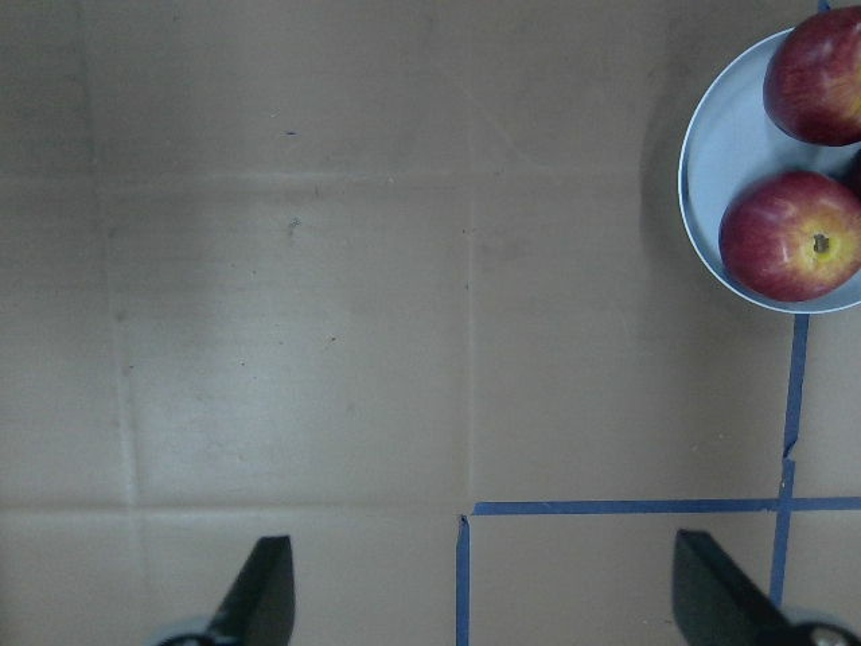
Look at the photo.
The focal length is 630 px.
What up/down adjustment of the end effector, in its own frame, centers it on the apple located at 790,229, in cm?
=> It's 9.2 cm up.
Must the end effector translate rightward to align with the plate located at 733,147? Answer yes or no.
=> Yes
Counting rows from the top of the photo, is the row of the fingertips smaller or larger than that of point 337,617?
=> The row number is smaller for the fingertips.
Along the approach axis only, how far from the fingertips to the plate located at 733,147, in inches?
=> Approx. 10.6 in.
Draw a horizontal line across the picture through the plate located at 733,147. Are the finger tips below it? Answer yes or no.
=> Yes.
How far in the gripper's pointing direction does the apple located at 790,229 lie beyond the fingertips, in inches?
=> The apple located at 790,229 is 8.2 in ahead.
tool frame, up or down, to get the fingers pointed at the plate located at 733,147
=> You'd move up.
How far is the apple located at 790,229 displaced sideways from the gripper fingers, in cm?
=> Roughly 19.1 cm to the right.
